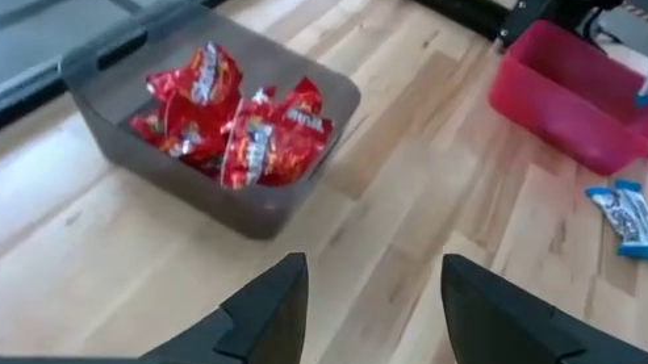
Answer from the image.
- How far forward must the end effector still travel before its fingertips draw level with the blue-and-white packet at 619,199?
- 12.7 in ahead.
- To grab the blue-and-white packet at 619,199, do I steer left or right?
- Easy: right.
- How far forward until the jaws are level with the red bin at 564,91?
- Around 14.4 in forward.
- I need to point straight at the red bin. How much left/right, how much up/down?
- Shift 8.9 in to the right and 0.5 in up.
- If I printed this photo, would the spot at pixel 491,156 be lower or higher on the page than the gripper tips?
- In the photo, the spot at pixel 491,156 appears higher than the gripper tips.
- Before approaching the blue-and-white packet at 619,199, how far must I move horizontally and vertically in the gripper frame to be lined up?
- Aligning the claw with the blue-and-white packet at 619,199 in the end effector's frame takes 11.1 in to the right and 3.7 in down.
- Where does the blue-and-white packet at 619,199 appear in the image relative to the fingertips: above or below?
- The blue-and-white packet at 619,199 appears above the fingertips in the image.
